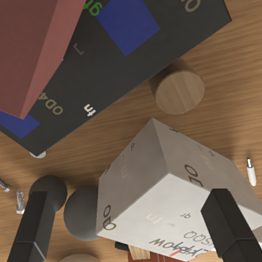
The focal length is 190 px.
sideways move to the ball located at (82, 213)	0.039 m to the left
forward reach from the gripper tips to the box located at (169, 193)	0.022 m
the plug located at (251, 171) L/R of the fingertips	right
left or right from the gripper to the box located at (169, 193)	right
jaw tips to the plug located at (251, 171) forward along the gripper's pointing direction	0.080 m
distance camera to the cylinder	0.124 m
